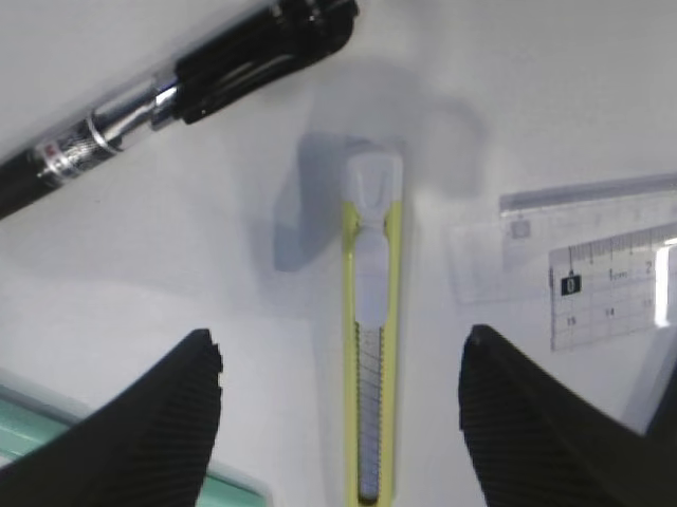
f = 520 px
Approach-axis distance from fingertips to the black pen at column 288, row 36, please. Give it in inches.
0.9 in
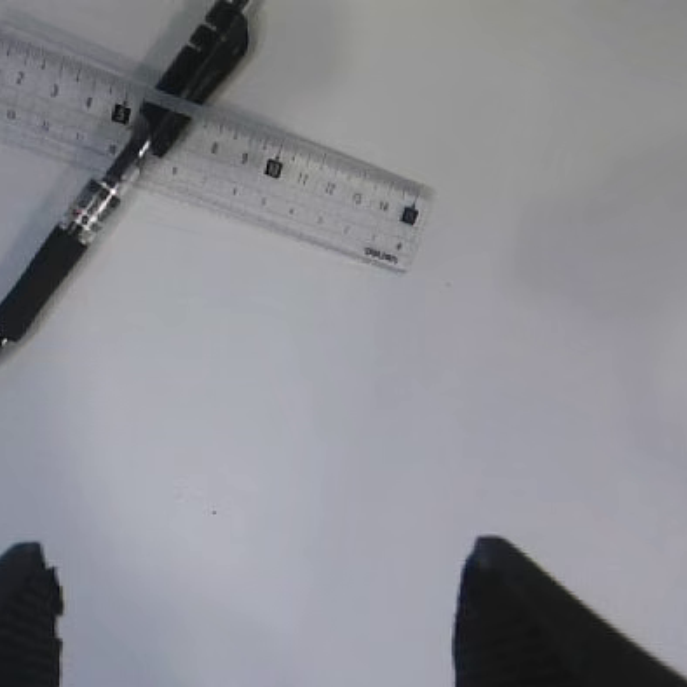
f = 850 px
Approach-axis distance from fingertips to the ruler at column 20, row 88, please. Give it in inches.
6.5 in
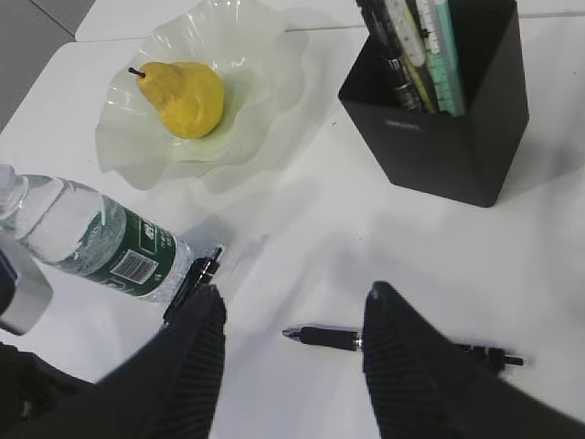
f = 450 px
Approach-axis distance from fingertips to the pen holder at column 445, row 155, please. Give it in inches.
5.2 in
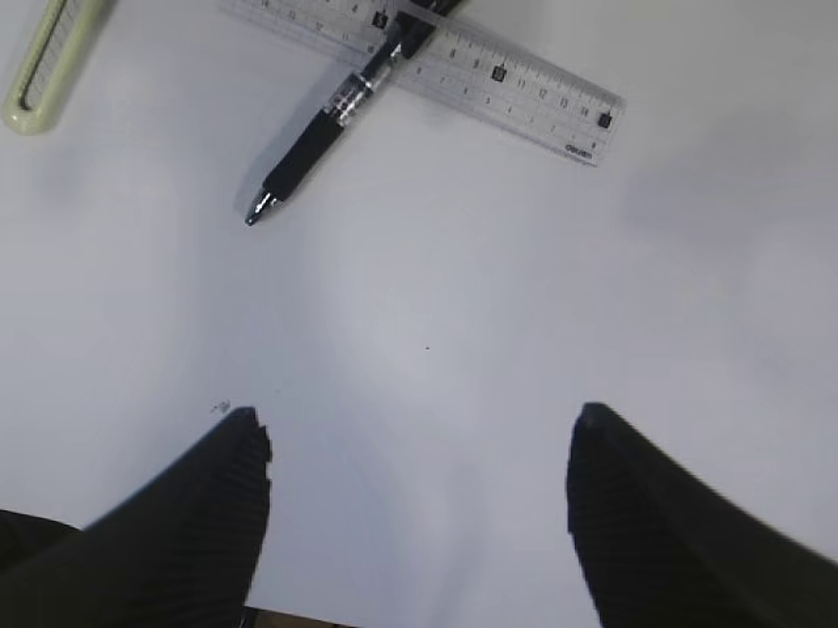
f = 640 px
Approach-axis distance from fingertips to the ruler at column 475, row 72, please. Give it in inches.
6.6 in
